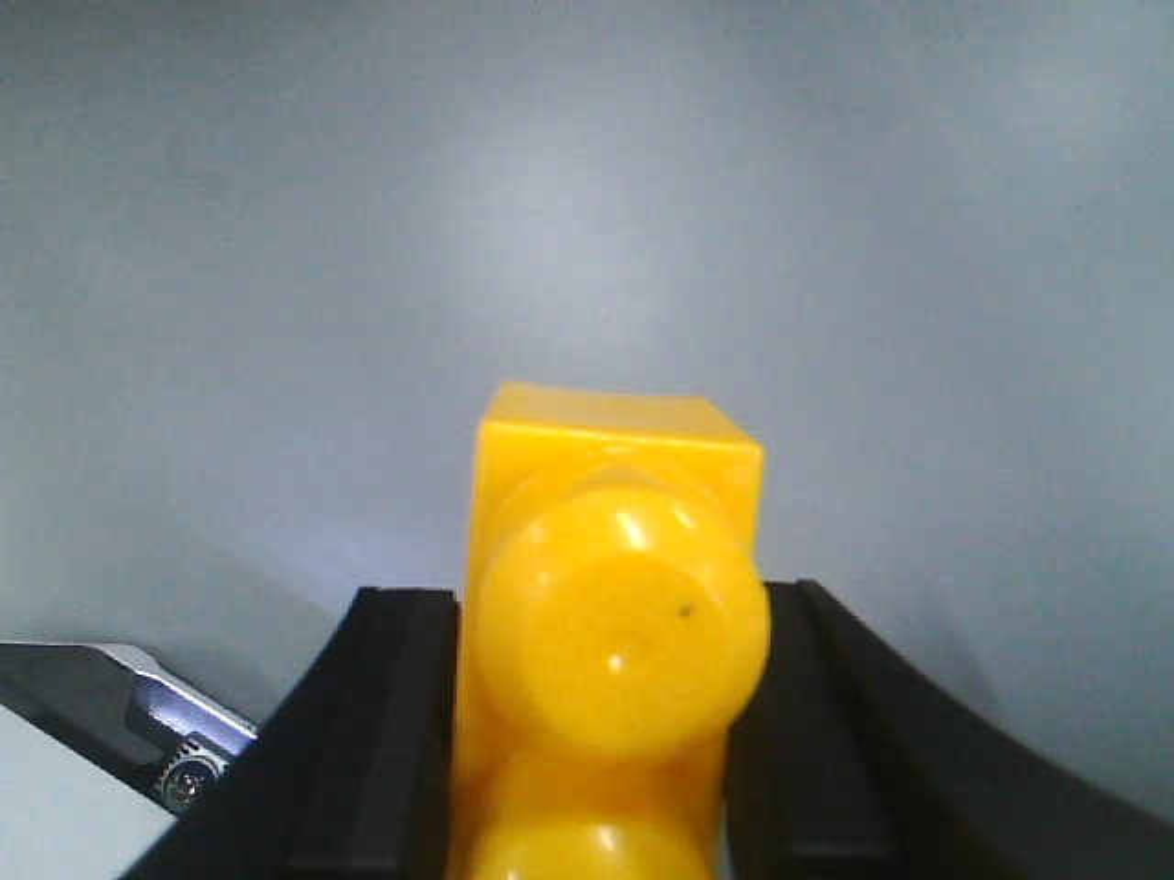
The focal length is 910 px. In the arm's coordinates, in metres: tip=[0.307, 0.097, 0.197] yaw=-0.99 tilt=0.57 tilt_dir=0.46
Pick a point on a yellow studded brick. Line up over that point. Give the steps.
Yellow studded brick: pixel (615, 532)
Spot straight below the gripper: (585, 639)
Gap right in the image ≈ 0.000 m
Gap up in the image ≈ 0.013 m
Image right, in the arm's axes = (cos(yaw), sin(yaw)) = (cos(-0.99), sin(-0.99)) = (0.549, -0.836)
Image up, in the arm's axes = (-sin(yaw), cos(yaw)) = (0.836, 0.549)
Move = gap right × image right + gap up × image up = 0.000 × (0.549, -0.836) + 0.013 × (0.836, 0.549) = (0.011, 0.007) m
New position = tip + move = (0.307, 0.097) + (0.011, 0.007) = (0.318, 0.104) m
Length of the move = √(0.011² + 0.007²) = 0.013 m
Already lined up (within 0.02 m)? 0.013 < 0.02, so yes
